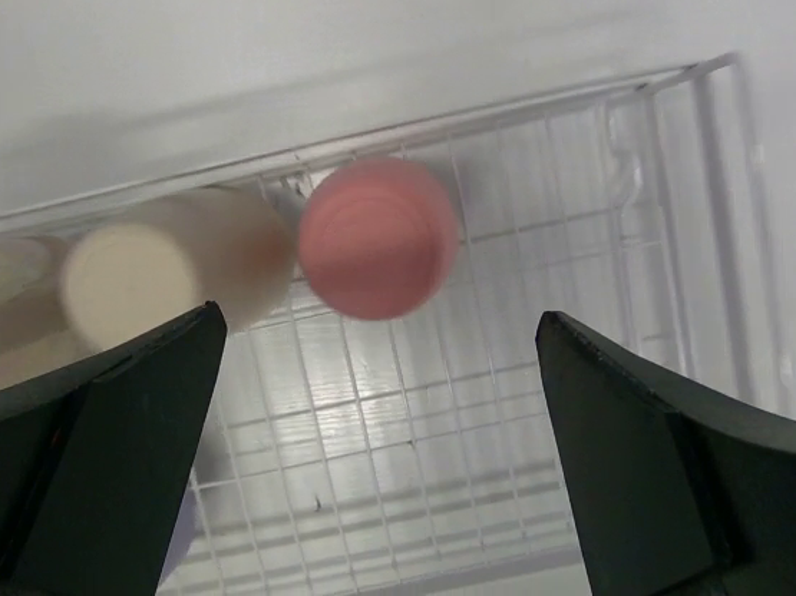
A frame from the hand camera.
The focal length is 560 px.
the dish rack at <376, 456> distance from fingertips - 251 millimetres
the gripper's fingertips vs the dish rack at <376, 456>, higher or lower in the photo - higher
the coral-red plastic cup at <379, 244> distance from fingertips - 57 millimetres
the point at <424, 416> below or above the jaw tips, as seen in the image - below
